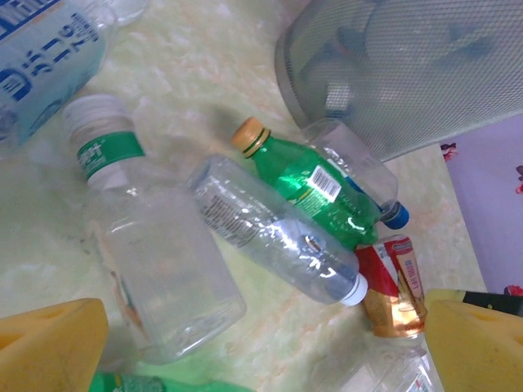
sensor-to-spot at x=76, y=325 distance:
77 mm
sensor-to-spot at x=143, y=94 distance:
259 mm
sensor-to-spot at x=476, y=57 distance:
239 mm
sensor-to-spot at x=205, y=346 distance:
229 mm
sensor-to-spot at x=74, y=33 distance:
180 mm
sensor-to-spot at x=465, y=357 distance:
74 mm
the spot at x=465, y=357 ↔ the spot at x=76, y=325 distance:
92 mm
